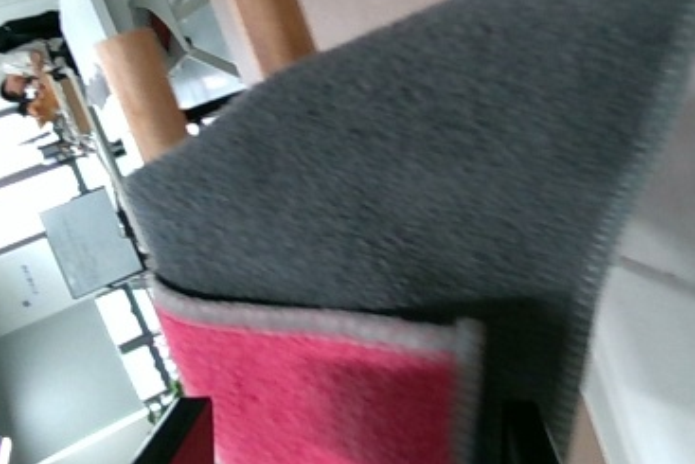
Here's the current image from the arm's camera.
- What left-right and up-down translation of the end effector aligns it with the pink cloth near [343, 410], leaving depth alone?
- Adjust 0.002 m left and 0.009 m up.
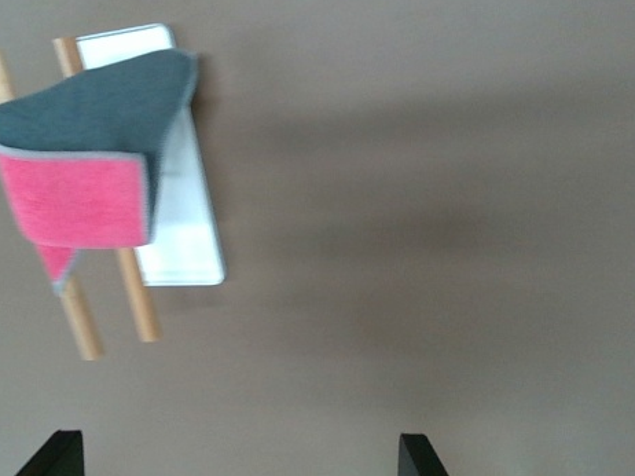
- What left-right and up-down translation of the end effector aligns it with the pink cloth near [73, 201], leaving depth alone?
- Adjust 0.131 m left and 0.071 m up.
